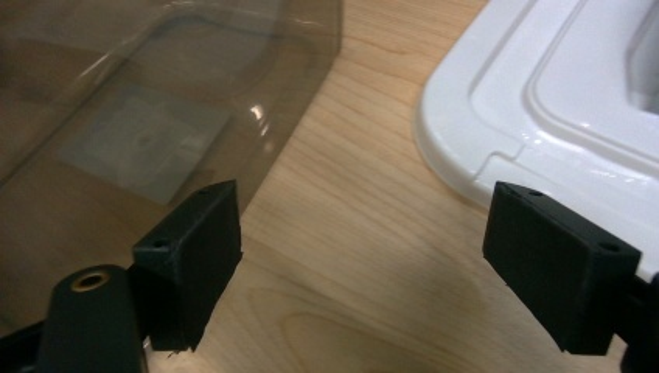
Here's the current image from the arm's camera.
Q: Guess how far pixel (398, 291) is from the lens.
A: 11.1 cm
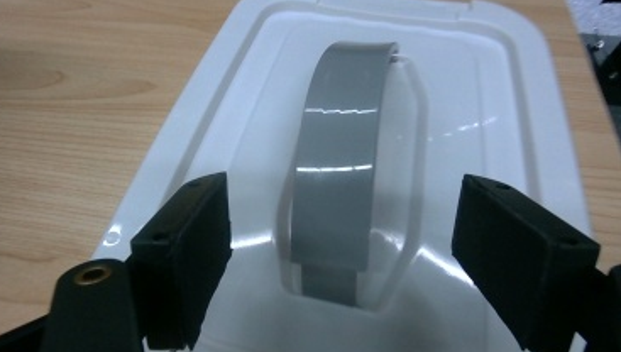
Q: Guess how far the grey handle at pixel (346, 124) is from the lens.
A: 12.1 cm
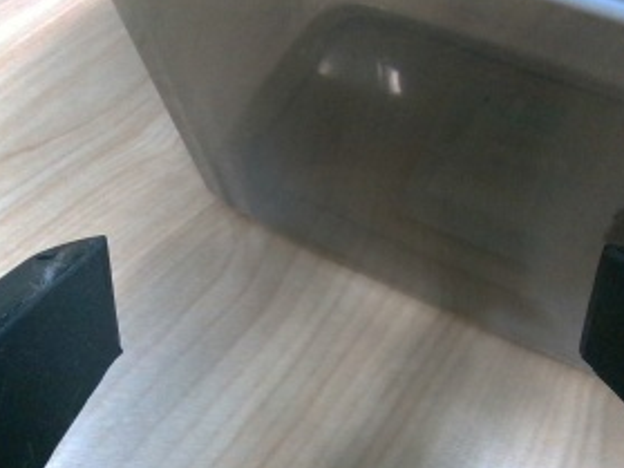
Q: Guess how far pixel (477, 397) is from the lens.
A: 14.3 cm
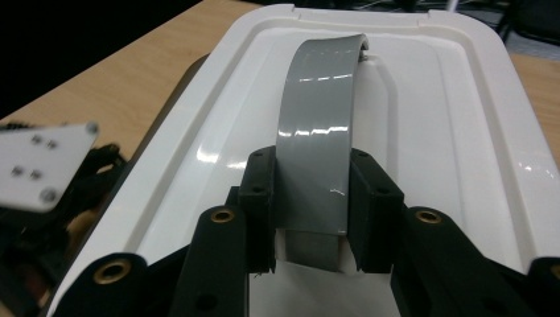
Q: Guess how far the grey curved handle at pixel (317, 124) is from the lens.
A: 10.6 cm
